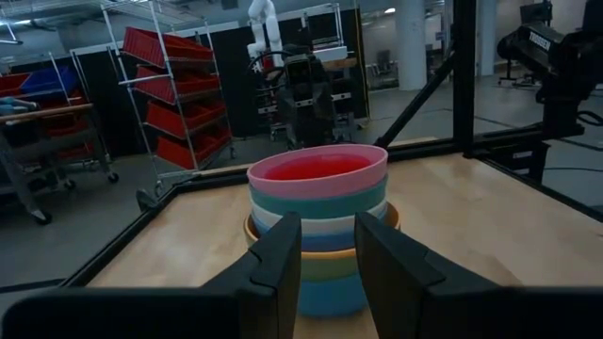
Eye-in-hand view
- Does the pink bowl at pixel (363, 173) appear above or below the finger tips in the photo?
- above
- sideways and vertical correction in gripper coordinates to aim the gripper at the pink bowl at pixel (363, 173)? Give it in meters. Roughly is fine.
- 0.04 meters right and 0.03 meters down
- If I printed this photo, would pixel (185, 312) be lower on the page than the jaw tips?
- yes
